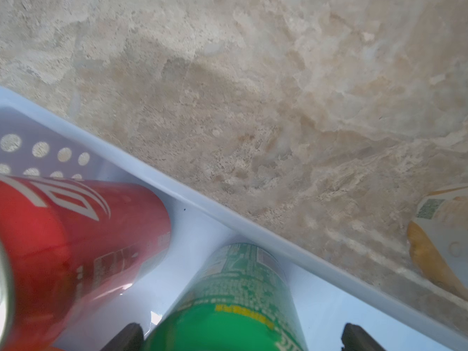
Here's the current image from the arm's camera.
What distance separates the green Sprite can located at (227, 346) from the camera?
About 6.5 cm.
How far across, left or right, is the green Sprite can located at (227, 346) from the jaws?
0.4 cm to the left.
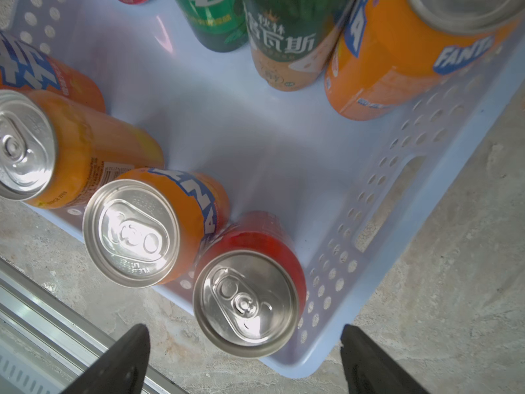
What distance separates the red can located at (250, 282) from the camera?
About 10.0 cm.
How far across, left or right, is the bright green can located at (215, 18) from the jaws?
2.2 cm to the left.
